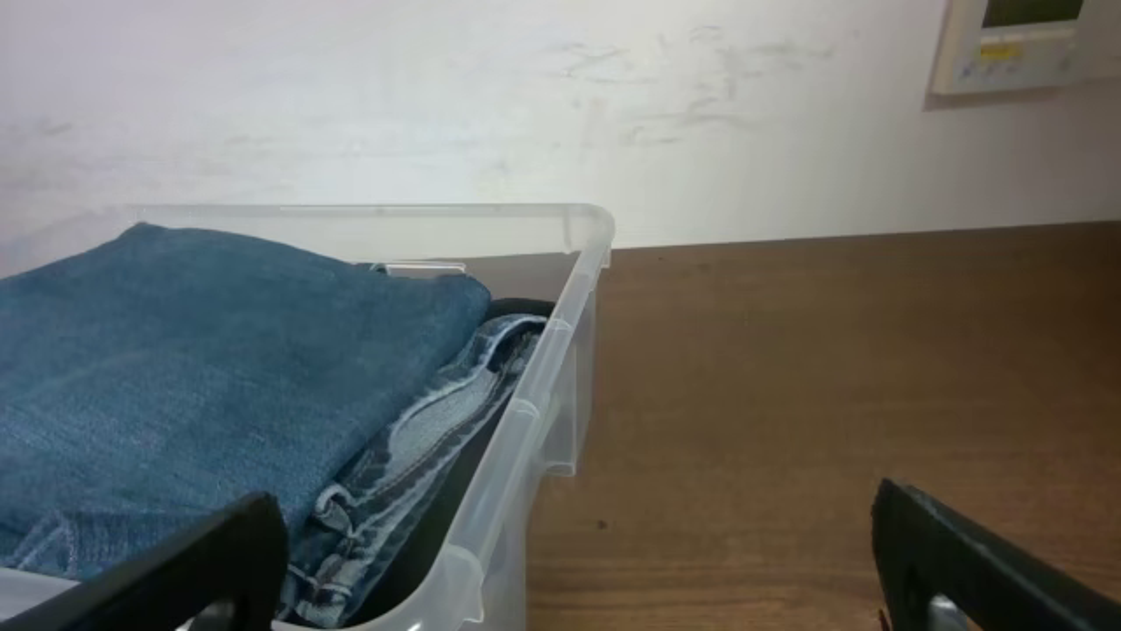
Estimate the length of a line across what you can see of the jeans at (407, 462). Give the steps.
Actual span: about 3.0 cm
Edges: (375, 439), (439, 485)
Apparent span = sqrt((439 - 375)^2 + (485 - 439)^2) = 79 px
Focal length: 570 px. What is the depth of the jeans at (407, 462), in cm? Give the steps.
Distance = focal length * actual span / apparent span = 570 * 3.0 / 79 = 21.6 cm
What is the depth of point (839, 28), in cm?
50.6
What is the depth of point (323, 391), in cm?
22.2
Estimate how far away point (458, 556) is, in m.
0.131
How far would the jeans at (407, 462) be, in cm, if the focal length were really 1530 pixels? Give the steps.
Distance = focal length * actual span / apparent span = 1530 * 3.0 / 79 = 58.1 cm
